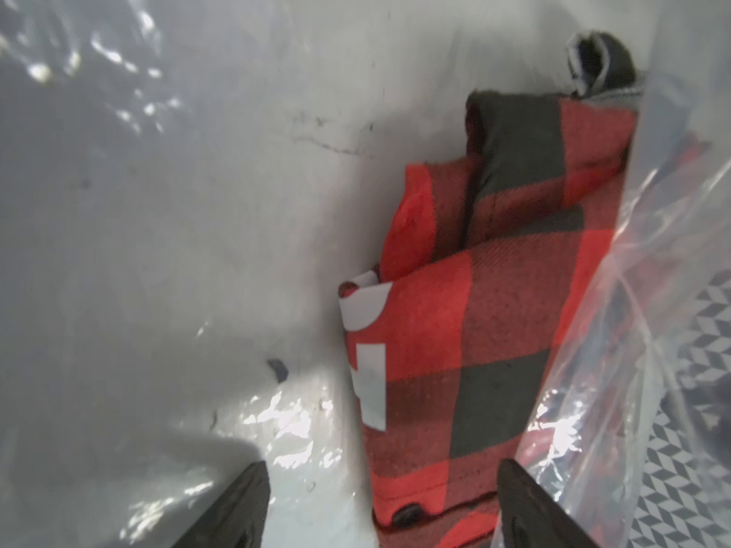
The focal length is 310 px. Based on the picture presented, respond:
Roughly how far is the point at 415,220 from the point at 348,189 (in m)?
0.023

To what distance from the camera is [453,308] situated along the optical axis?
8.8 centimetres

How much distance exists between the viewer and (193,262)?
7.1 centimetres

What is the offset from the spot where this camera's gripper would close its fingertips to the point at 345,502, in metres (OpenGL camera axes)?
(-0.003, -0.031, -0.024)

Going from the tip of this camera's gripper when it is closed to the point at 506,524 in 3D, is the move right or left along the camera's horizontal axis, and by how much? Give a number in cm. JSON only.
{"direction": "right", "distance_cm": 4.2}

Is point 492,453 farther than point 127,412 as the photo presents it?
Yes

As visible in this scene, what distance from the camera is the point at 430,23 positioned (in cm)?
10.6

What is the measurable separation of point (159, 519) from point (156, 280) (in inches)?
2.32

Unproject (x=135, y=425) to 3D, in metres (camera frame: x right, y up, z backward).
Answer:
(-0.054, -0.033, -0.068)

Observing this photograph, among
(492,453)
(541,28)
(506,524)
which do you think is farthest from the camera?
(541,28)

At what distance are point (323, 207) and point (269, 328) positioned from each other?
0.037m

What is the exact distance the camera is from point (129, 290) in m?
0.063

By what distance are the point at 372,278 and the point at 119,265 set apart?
65 millimetres

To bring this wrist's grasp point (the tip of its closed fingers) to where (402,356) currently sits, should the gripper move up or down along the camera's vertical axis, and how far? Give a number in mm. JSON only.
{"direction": "up", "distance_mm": 30}

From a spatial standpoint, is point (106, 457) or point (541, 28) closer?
point (106, 457)

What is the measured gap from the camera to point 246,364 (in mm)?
83

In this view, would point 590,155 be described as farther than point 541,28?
No

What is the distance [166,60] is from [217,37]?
13 millimetres

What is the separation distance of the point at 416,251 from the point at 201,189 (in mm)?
59

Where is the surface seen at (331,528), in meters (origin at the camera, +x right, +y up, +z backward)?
(-0.013, -0.091, -0.115)

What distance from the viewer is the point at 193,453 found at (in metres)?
0.078

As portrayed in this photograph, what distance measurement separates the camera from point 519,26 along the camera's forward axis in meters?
0.135

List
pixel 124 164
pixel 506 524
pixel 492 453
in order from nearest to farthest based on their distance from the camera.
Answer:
1. pixel 124 164
2. pixel 506 524
3. pixel 492 453

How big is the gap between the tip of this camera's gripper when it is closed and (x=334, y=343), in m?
0.032

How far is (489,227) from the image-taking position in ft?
0.301

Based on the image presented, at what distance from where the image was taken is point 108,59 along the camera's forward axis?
55mm

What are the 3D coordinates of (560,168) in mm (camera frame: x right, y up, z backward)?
(59, 30, -97)
